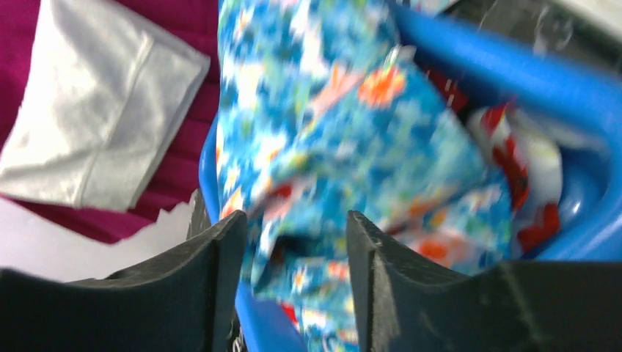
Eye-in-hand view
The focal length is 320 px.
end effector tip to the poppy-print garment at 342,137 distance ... 5.0 cm
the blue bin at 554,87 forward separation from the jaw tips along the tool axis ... 3.3 cm
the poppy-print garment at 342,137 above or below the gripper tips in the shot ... above
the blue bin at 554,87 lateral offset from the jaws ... right 11.2 cm
